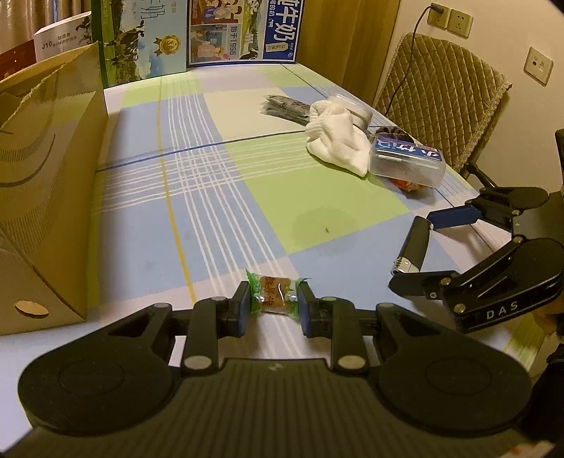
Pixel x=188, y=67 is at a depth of 520 millimeters.
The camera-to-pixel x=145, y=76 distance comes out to 456 millimeters.
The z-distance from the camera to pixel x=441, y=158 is 235 millimeters.
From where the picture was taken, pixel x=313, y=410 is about 44 millimeters away.
